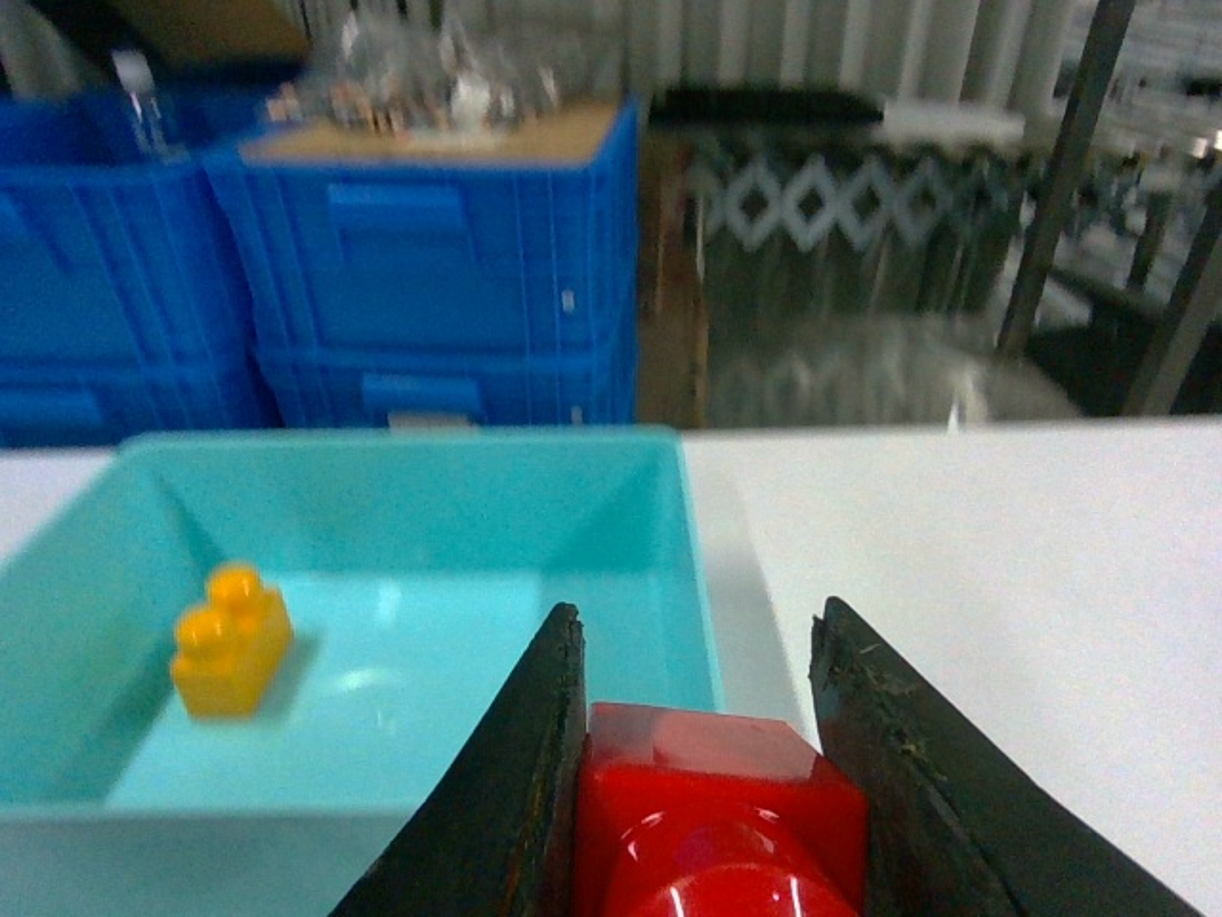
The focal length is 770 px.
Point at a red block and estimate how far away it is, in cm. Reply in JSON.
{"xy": [711, 816], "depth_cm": 7.3}
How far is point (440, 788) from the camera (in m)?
0.069
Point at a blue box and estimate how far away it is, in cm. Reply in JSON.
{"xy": [417, 639], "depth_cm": 43.5}
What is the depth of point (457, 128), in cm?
74.6
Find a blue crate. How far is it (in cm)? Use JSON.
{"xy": [371, 256], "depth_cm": 61.0}
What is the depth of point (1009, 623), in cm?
45.9
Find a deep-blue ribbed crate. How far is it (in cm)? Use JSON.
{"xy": [83, 405], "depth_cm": 63.2}
